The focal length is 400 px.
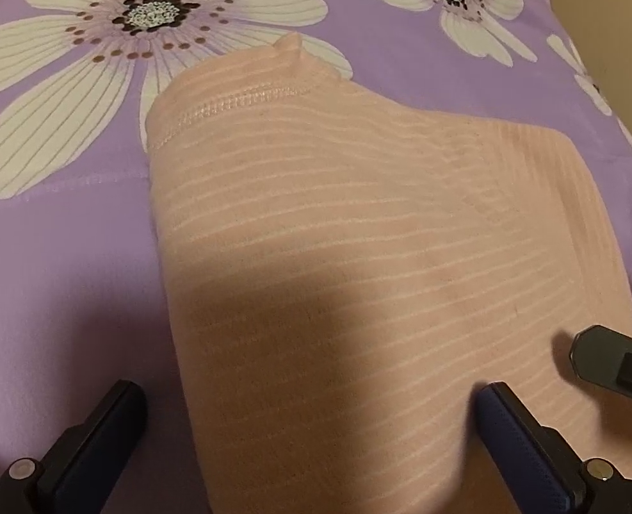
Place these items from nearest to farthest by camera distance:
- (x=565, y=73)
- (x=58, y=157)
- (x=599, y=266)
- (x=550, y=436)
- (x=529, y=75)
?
(x=550, y=436), (x=58, y=157), (x=599, y=266), (x=529, y=75), (x=565, y=73)

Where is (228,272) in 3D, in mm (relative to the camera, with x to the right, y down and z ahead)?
(-21, 4, 92)

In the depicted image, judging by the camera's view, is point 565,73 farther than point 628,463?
Yes

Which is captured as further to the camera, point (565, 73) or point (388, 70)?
point (565, 73)

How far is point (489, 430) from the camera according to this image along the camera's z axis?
0.300ft

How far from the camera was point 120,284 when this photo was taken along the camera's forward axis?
0.388ft

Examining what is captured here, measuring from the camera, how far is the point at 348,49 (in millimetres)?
231

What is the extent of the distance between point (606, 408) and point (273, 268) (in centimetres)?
14.2

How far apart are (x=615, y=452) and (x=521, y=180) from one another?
5.06 inches

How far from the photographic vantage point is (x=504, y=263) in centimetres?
12.7

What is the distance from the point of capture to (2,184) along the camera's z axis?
117 millimetres

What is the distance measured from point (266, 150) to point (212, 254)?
0.112 feet

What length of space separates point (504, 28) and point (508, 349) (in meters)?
0.443

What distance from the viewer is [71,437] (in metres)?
0.075

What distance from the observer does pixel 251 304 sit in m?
0.090

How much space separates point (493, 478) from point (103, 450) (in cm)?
10.6

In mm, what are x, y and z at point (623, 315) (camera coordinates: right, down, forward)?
(146, 26, 145)

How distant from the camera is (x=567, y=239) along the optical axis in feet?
0.505

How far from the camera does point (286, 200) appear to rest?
10.1 centimetres

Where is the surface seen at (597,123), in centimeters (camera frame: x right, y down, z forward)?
(32.1, -15.6, 35.0)

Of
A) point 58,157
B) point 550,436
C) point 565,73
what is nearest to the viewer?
point 550,436

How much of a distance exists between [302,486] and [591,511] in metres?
0.061

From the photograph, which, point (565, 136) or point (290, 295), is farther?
point (565, 136)
